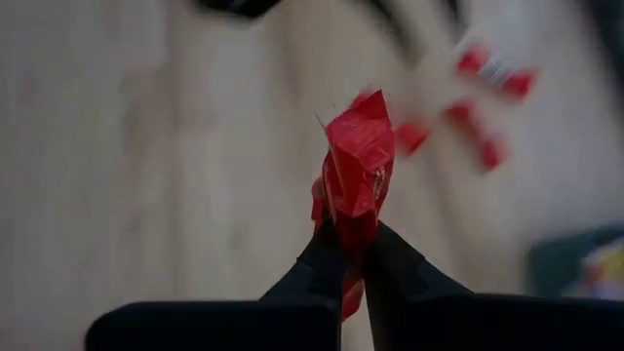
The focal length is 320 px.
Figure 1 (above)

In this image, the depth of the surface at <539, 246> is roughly 33cm.
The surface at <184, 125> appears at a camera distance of 32cm.
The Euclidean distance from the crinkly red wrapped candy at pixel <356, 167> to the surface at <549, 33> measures 47cm.
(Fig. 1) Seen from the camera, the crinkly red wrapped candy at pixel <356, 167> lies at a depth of 8cm.
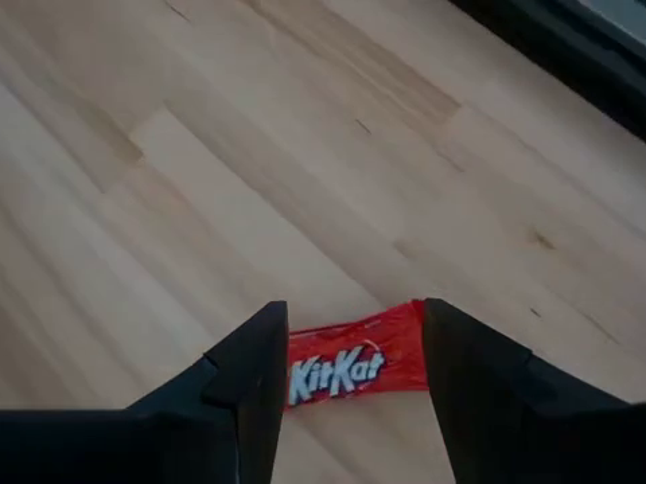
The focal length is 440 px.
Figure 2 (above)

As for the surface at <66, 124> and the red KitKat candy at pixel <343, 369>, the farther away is the surface at <66, 124>.
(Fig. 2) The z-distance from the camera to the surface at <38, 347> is 18cm.
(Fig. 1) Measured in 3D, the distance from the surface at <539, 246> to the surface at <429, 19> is 29cm.
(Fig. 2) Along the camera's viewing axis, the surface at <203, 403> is 6cm out.
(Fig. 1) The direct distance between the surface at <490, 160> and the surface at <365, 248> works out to 31cm.
